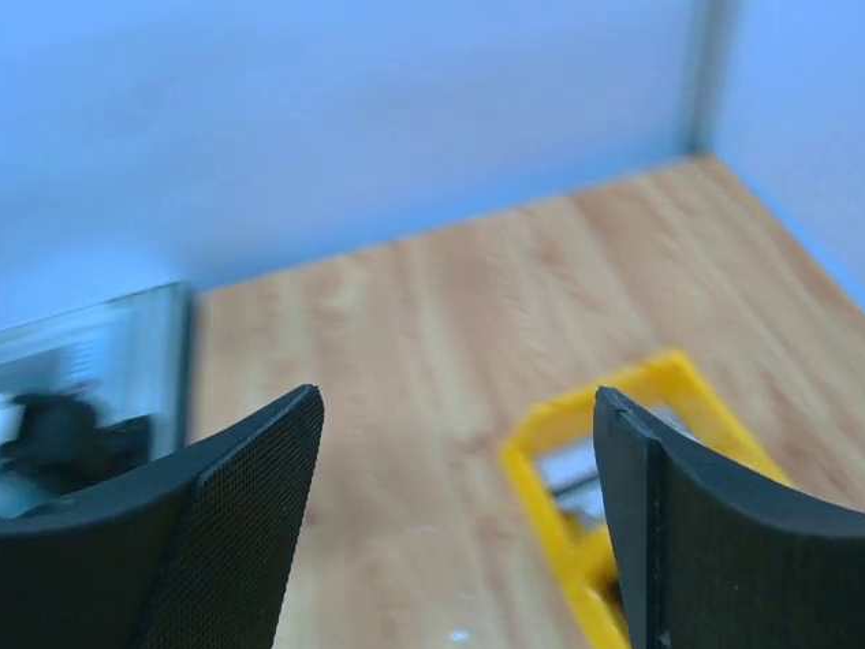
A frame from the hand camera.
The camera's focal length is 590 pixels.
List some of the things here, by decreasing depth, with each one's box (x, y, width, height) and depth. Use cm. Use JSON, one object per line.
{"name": "small white object", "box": [537, 436, 60, 55], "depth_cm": 51.9}
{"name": "small white object", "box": [556, 480, 48, 39], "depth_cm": 49.6}

